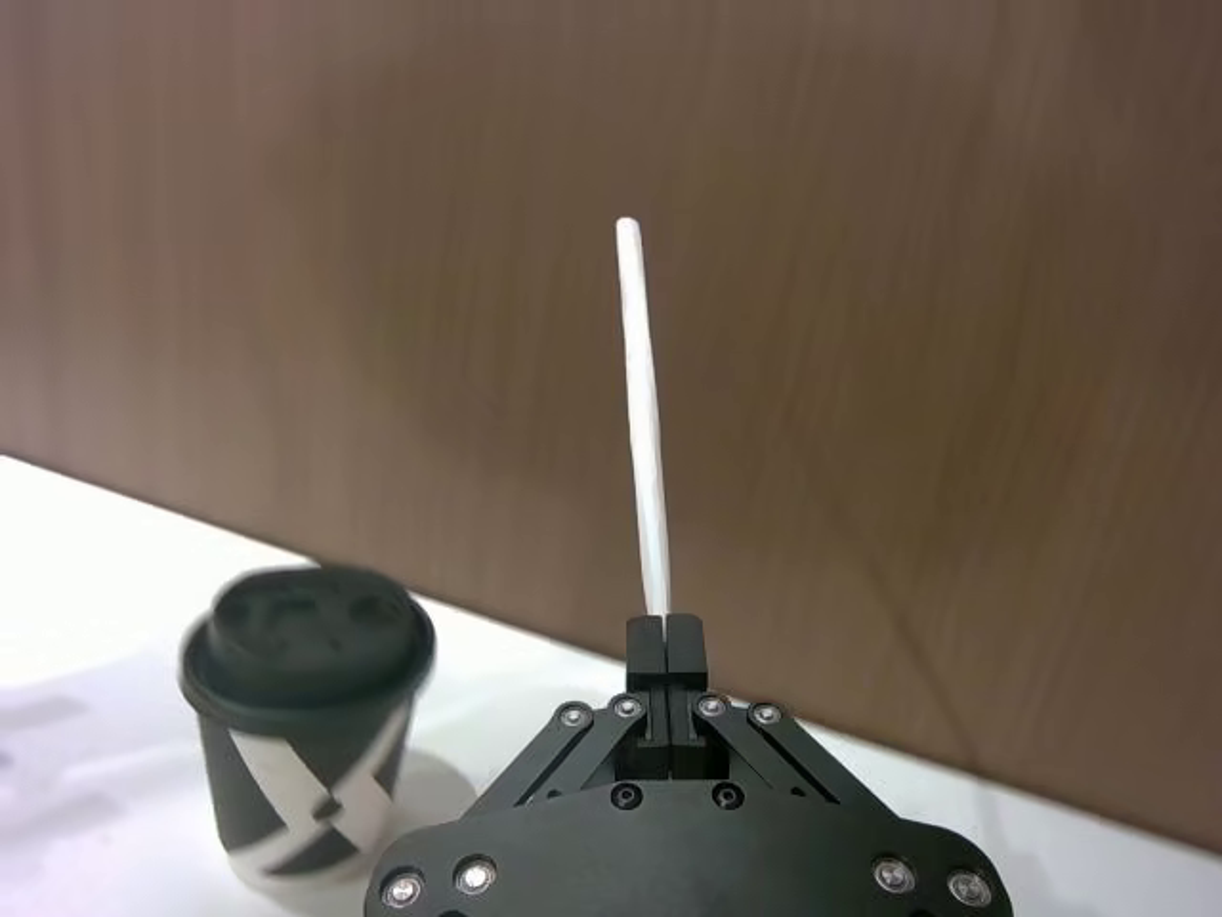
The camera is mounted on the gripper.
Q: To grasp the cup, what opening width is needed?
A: 0.070 metres
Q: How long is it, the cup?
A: 0.117 metres
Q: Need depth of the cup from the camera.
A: 0.254 metres
